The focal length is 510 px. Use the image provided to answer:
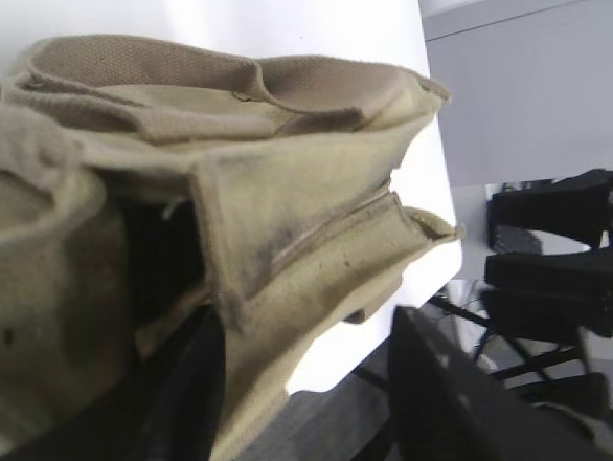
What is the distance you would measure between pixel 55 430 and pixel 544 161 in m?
1.068

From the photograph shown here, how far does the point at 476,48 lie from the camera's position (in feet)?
3.313

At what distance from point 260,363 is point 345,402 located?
1.702 metres

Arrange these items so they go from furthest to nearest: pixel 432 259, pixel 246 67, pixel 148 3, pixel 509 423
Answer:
pixel 432 259, pixel 148 3, pixel 246 67, pixel 509 423

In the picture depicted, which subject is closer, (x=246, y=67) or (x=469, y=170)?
(x=246, y=67)

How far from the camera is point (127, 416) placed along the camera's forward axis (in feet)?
0.243

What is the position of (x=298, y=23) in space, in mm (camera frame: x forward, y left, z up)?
(441, 7, 180)

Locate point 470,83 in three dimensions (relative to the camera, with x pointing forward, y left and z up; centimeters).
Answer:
(102.7, -32.7, 29.4)

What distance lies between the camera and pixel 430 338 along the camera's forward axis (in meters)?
0.101

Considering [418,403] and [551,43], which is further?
[551,43]

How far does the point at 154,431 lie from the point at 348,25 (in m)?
0.491

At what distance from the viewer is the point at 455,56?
1.033 meters

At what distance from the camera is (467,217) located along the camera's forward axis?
1103 mm

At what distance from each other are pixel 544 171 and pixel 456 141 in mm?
174

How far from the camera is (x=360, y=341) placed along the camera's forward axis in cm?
49.7

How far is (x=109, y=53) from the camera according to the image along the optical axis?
199 millimetres

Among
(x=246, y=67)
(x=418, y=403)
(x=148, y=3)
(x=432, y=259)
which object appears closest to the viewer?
(x=418, y=403)

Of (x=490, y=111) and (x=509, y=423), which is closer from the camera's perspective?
(x=509, y=423)

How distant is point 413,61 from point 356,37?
12.4 cm

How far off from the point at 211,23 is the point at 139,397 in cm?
33.6

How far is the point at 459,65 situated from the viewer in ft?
3.386

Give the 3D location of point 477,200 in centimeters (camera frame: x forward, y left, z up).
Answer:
(114.5, -37.7, 6.6)

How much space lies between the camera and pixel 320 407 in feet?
5.388
